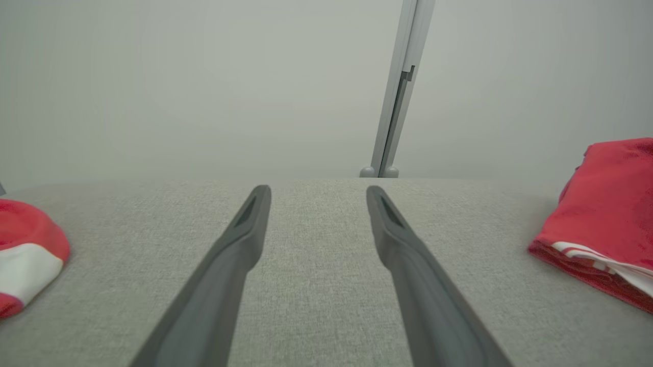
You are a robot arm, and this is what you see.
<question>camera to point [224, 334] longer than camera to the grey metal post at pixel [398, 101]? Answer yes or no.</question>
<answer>No.</answer>
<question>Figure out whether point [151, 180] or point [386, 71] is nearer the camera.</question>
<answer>Point [151, 180].</answer>
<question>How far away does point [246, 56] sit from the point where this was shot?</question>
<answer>20.2 in.</answer>
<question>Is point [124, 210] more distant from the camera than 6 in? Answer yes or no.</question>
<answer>Yes.</answer>
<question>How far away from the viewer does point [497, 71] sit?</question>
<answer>23.2 in.</answer>
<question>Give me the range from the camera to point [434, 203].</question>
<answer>12.5 in.</answer>
